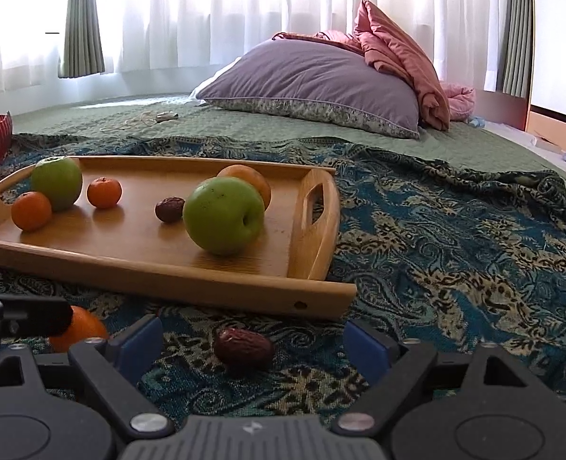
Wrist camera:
depth reading for the spot at pixel 119,110: 45 inches
sensor-to-spot at pixel 459,49 distance: 54 inches
the spot at pixel 459,49 ↔ the spot at pixel 119,110 distance: 60 inches
distance from camera to the spot at pixel 281,262: 10 inches
point-to-point distance the spot at pixel 425,304–the spot at pixel 90,150: 24 inches
distance from camera to the spot at pixel 142,73: 64 inches
the spot at pixel 90,150 distance from viewpoint: 22 inches
straight-line distance the spot at pixel 281,262 to the spot at pixel 271,392: 4 inches
